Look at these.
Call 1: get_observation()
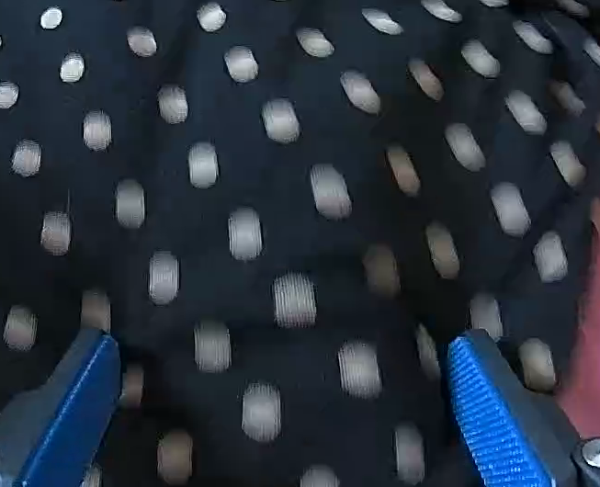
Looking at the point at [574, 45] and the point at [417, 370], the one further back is the point at [574, 45].
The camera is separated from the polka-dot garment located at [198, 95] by 127 mm.
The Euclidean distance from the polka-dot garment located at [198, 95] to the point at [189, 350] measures 58 mm.
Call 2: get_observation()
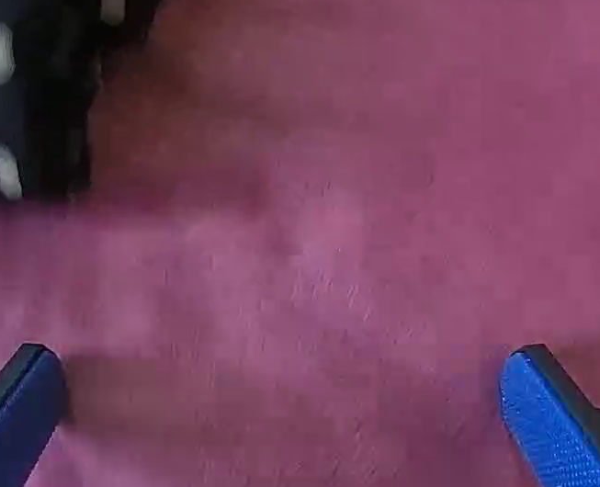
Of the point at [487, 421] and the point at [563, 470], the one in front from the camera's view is the point at [563, 470].
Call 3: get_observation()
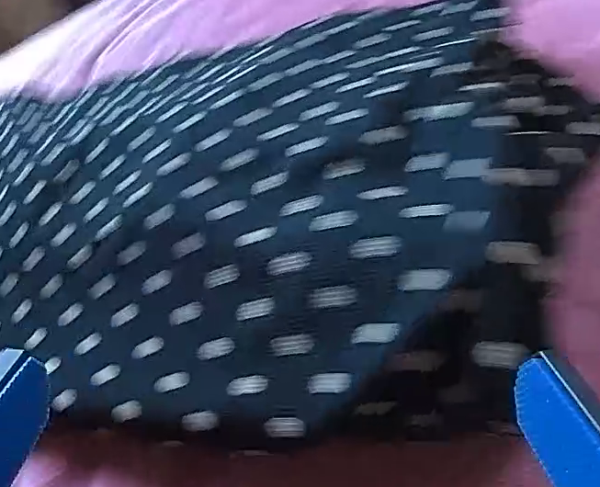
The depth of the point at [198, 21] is 402 mm.
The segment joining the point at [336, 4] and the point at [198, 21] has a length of 111 mm.
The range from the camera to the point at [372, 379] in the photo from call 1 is 108 mm.
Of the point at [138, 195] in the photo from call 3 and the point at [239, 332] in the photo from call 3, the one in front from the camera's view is the point at [239, 332] in the photo from call 3.
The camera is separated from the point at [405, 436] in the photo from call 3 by 169 mm.
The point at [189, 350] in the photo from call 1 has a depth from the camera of 111 mm.
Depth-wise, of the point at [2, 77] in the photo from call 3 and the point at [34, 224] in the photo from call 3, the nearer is the point at [34, 224] in the photo from call 3.
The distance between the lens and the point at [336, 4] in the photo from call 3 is 359 mm.
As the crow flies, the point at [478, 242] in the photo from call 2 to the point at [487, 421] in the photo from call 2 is 41 mm.
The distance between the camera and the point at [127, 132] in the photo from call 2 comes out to 140 mm.
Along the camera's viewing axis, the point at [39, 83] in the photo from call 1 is 123 mm out.
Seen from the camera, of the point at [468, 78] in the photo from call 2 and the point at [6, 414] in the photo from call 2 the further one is the point at [468, 78] in the photo from call 2.
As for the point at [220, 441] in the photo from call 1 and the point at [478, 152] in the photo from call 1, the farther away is the point at [478, 152] in the photo from call 1.
